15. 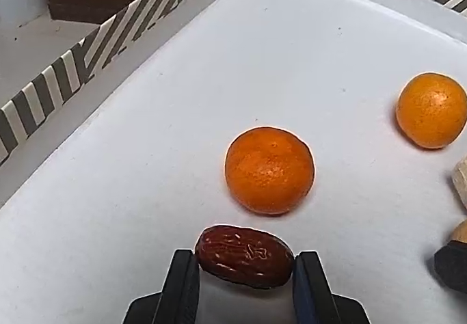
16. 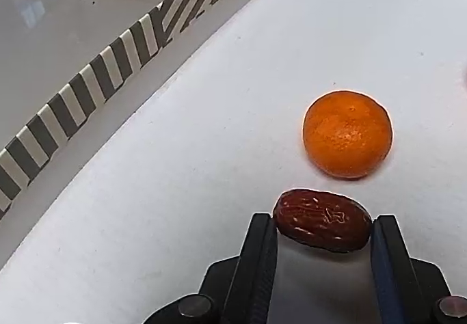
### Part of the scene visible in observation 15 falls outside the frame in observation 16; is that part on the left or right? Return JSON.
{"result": "right"}

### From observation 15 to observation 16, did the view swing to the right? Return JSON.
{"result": "no"}

